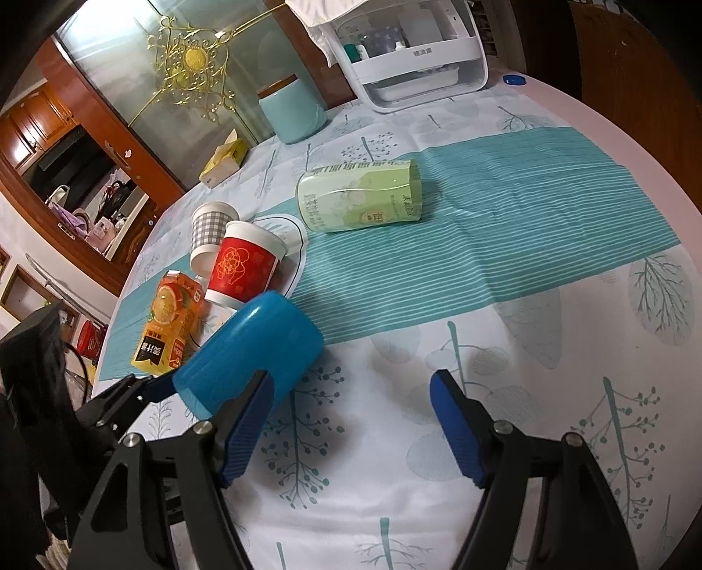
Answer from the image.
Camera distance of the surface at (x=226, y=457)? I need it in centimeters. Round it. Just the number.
7

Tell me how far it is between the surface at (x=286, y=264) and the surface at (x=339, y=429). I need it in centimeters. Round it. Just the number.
17

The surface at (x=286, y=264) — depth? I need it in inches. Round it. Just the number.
11

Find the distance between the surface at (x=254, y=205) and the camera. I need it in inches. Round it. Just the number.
15

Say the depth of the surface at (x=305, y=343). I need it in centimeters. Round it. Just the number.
18

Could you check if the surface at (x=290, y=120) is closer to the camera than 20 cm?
no

